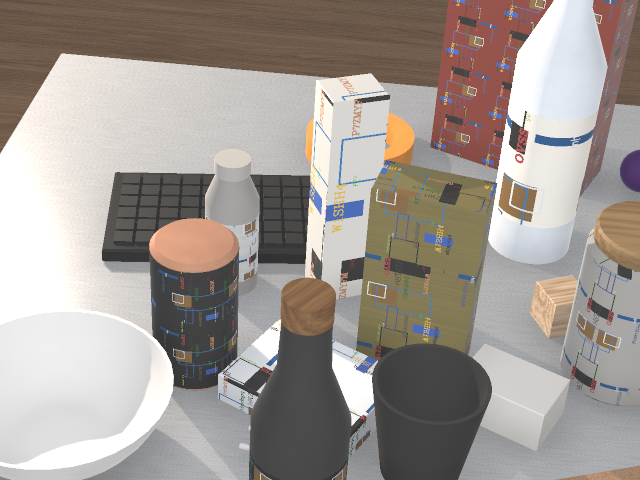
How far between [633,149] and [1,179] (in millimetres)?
652

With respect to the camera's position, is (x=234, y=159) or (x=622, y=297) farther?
(x=234, y=159)

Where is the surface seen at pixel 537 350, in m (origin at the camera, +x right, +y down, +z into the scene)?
(0.180, 0.091, 0.978)

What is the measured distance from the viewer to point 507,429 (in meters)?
0.887

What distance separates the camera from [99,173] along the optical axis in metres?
1.163

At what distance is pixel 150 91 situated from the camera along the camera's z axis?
130.4 centimetres

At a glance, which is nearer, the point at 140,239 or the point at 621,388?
the point at 621,388

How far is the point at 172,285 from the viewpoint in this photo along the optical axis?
2.808ft

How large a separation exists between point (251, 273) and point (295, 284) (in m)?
0.360

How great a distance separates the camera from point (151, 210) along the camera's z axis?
1085mm

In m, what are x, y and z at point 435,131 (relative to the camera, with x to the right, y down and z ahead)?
(0.119, -0.112, 1.224)

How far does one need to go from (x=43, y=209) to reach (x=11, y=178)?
0.213 ft

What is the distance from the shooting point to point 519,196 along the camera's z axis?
41.08 inches

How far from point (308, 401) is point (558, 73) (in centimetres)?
42.8

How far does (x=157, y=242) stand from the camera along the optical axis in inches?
34.07

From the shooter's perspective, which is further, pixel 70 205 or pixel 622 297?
pixel 70 205

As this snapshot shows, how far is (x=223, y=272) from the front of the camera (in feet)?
2.813
